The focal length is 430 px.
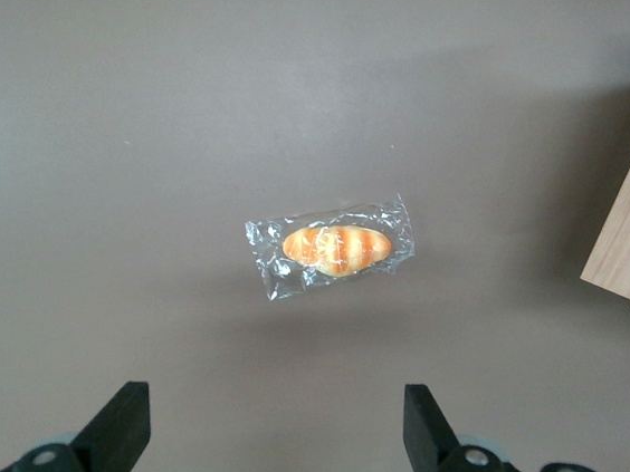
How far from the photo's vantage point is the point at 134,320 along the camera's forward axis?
0.551 m

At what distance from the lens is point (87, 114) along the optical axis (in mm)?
515

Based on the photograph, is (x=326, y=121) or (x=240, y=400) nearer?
(x=326, y=121)

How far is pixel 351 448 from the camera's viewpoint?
0.581m

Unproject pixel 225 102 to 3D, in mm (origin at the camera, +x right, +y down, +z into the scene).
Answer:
(-109, -161, 516)

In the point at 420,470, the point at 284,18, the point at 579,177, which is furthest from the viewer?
the point at 579,177

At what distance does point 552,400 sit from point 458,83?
0.429 metres

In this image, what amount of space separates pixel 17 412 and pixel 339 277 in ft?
1.517

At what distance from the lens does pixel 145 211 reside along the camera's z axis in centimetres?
53.2

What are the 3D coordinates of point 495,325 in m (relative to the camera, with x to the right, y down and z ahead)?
(0.232, 0.115, 0.562)

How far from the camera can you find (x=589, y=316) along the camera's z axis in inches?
22.22

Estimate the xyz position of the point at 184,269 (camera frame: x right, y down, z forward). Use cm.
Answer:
(-16.4, 4.2, 54.2)

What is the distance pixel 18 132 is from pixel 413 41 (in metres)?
0.490

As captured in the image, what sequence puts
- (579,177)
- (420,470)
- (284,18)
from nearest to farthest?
(420,470), (284,18), (579,177)

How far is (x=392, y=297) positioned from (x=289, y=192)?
185 millimetres

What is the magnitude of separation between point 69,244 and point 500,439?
61.6cm

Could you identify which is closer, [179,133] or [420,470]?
[420,470]

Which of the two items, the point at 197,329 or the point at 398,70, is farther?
the point at 197,329

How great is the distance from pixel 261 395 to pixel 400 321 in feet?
0.671

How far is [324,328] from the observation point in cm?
55.6

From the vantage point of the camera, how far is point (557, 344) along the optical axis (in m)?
0.568

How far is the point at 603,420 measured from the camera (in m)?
0.584

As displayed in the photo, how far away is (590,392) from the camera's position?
0.579 m
